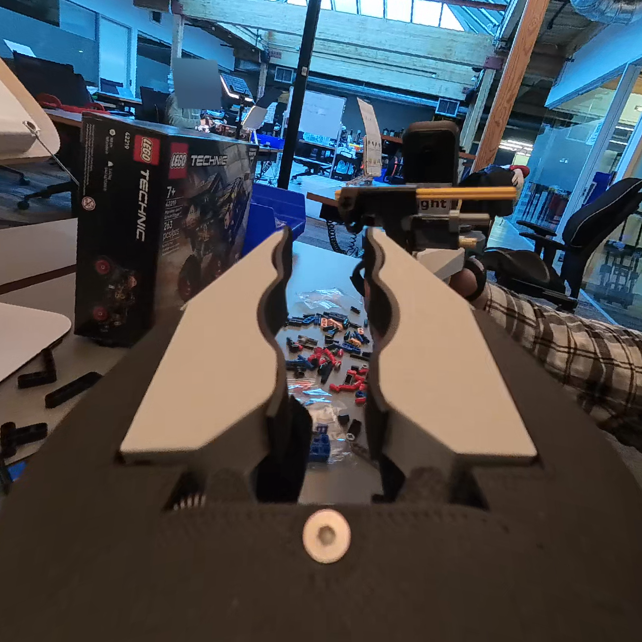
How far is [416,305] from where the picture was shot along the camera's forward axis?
0.095 m

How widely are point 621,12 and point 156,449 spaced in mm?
5342

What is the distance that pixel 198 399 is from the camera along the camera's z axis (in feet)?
0.245

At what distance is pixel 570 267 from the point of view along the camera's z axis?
78.02 inches

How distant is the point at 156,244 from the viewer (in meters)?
0.318

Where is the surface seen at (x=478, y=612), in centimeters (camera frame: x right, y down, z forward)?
(1.8, 3.2, 4.7)

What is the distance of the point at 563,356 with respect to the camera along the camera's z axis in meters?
0.371

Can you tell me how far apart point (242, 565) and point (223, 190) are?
1.401 feet

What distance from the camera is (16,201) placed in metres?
2.758

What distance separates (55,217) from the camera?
2.607 meters

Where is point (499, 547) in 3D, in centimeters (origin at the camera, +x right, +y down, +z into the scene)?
(2.3, 2.8, 5.2)

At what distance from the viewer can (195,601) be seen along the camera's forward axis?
0.160ft

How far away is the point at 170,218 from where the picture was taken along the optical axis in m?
0.323

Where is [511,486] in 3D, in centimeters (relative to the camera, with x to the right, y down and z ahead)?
(2.9, 2.4, 6.2)
